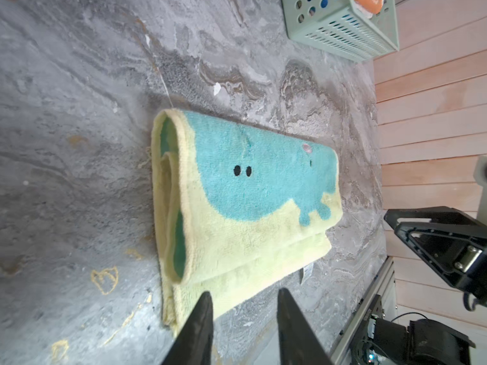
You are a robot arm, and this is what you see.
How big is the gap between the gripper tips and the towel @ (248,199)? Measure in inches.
3.8 in.

